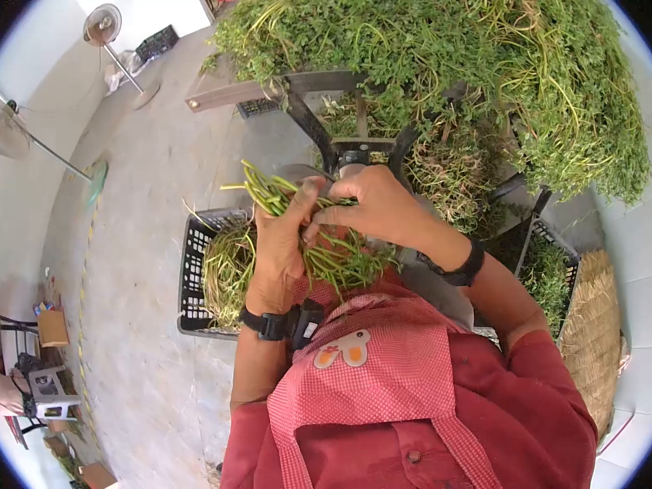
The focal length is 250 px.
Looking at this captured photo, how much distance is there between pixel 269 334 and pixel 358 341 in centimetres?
10.5

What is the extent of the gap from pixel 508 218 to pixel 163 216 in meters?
1.928

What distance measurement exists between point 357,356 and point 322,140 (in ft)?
1.912

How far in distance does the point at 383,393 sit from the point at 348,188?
8.05 inches

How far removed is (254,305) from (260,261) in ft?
0.182

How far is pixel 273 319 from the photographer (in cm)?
28.6

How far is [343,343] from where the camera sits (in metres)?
0.274

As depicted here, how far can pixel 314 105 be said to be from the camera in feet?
4.372

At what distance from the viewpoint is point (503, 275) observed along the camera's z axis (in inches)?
9.30

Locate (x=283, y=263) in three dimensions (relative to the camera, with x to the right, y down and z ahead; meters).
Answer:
(-0.046, 0.021, 0.273)

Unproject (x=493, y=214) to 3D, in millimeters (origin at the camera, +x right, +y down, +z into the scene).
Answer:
(838, -152, 1050)

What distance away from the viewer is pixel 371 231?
0.800ft

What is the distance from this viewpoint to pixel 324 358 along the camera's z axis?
25.0 centimetres

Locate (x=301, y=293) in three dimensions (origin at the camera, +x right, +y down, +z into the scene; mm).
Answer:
(-32, 64, 324)

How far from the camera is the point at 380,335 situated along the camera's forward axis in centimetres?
27.0

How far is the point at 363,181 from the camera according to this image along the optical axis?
240 mm

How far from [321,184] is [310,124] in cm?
39.1

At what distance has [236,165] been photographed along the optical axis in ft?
4.191
